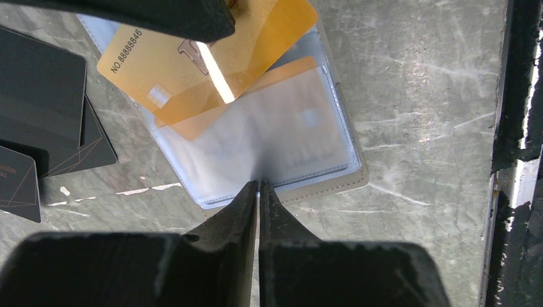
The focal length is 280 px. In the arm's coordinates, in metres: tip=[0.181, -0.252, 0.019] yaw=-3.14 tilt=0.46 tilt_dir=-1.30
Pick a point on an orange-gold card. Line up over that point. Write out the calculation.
Orange-gold card: at (184, 76)
Spot straight below the gripper: (263, 176)
Offset right in the picture: about -0.031 m
Offset up in the picture: about 0.059 m
Picture right, in the arm's axes = (cos(yaw), sin(yaw)) = (cos(-3.14), sin(-3.14)) = (-1.000, -0.002)
Picture up, in the arm's axes = (-sin(yaw), cos(yaw)) = (0.002, -1.000)
Move = offset right * picture right + offset up * picture up = -0.031 * (-1.000, -0.002) + 0.059 * (0.002, -1.000) = (0.031, -0.059) m
Target = tip + move = (0.181, -0.252) + (0.031, -0.059) = (0.212, -0.311) m
Length of the move = sqrt(0.031^2 + (-0.059)^2) = 0.067 m
Already lined up (within 0.02 m)? 0.067 >= 0.02, so no
